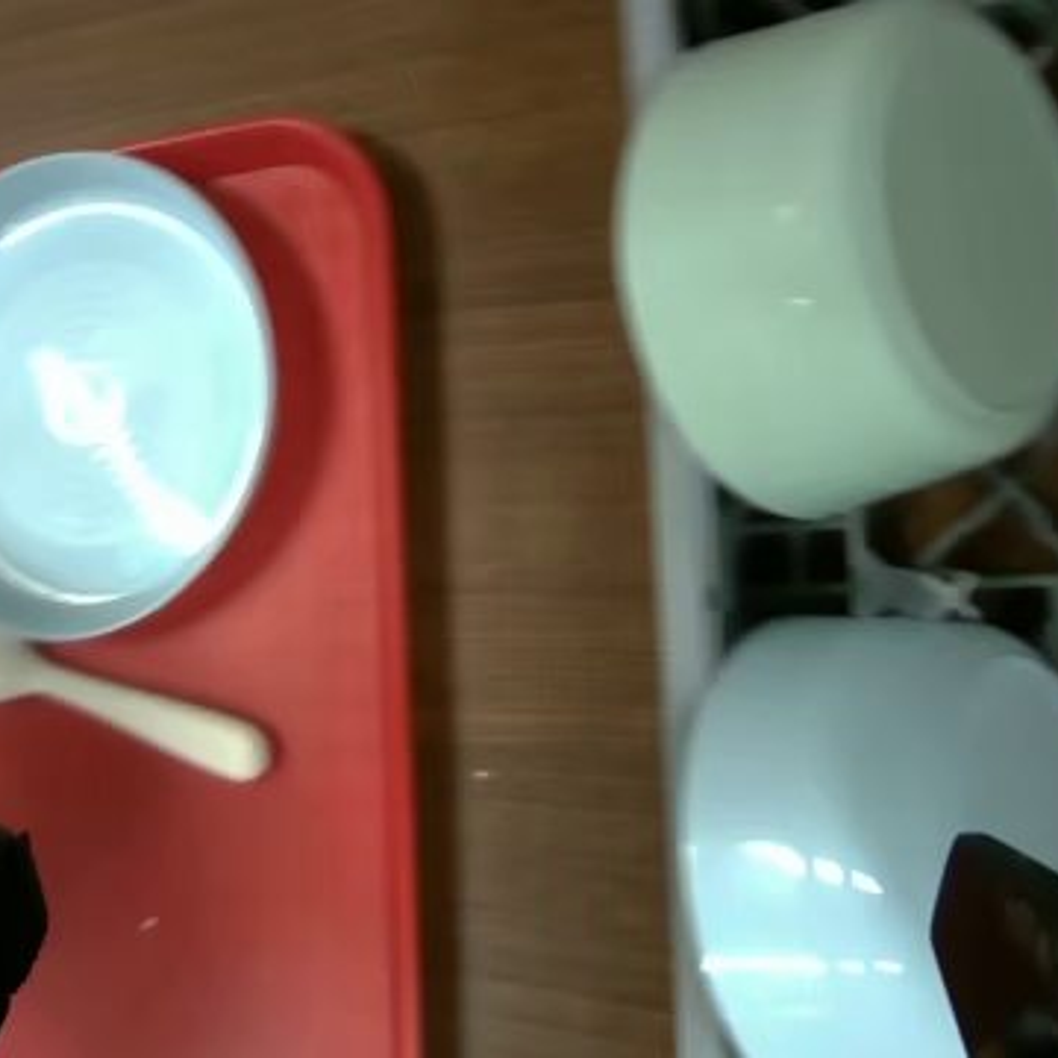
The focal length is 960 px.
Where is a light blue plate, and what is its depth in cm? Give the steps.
Pixel: (72, 357)
Edges: (70, 154), (70, 636)
Size in pixels = 636 - 154 = 482 px
Actual size: about 18.3 cm
Distance = focal length * actual size / size in pixels = 960 * 18.3 / 482 = 36.4 cm
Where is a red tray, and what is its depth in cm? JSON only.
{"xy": [230, 950], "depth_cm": 35.4}
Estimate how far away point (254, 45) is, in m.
0.36
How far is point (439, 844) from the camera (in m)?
0.33
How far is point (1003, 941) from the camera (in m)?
0.08
